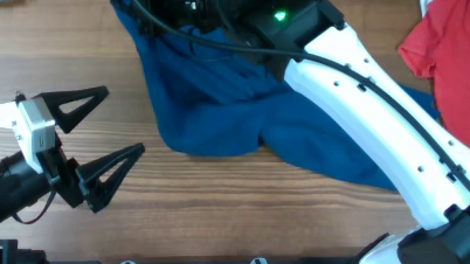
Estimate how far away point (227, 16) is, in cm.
54.1
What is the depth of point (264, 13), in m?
0.48
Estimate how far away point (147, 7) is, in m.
0.57
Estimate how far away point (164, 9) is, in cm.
58.4
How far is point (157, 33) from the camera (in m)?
0.58
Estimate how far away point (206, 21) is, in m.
0.56
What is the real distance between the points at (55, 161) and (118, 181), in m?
0.07
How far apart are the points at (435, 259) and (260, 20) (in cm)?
24.2
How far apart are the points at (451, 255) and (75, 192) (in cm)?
36.6
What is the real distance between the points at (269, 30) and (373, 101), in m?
0.10
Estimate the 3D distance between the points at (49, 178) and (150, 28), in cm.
18.8
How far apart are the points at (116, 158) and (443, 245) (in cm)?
31.2
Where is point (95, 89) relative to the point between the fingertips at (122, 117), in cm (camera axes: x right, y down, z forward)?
-3.3, -3.2, 1.7
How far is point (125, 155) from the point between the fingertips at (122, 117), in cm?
5.7
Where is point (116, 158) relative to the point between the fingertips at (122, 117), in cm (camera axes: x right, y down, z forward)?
-0.1, 4.0, -5.0
